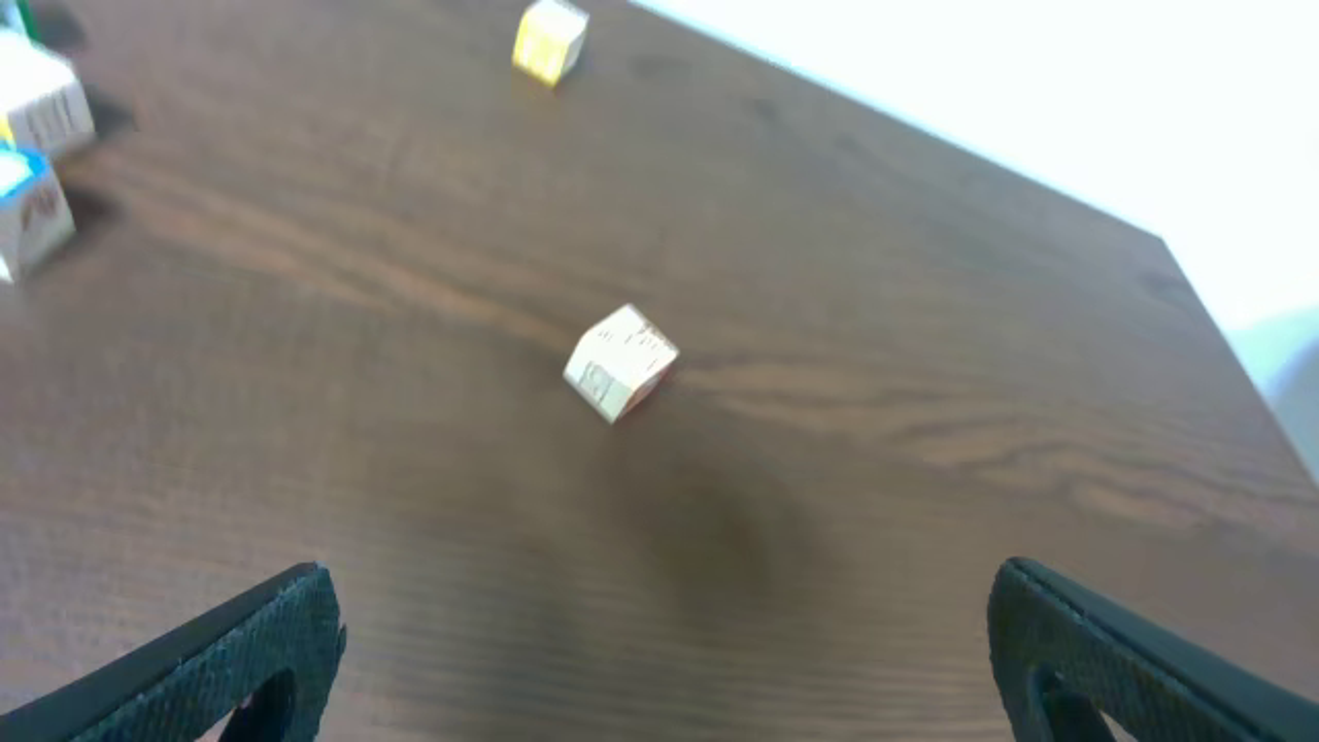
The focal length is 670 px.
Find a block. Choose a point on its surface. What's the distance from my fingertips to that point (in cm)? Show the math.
Where the fingertips would meet: at (652, 613), depth ~ 9.5 cm
Block: at (625, 353), depth ~ 26.5 cm
Forward = object depth - fingertip depth = 26.5 - 9.5 = 17.0 cm
Right of the fingertips ~ -1.1 cm
Down from the fingertips ~ -4.1 cm
Total distance = sqrt(forward**2 + right**2 + down**2) = sqrt(17.0**2 + (-1.1)**2 + (-4.1)**2) = 17.5 cm
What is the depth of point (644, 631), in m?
0.237
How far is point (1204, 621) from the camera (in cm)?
36.1
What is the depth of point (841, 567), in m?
0.286
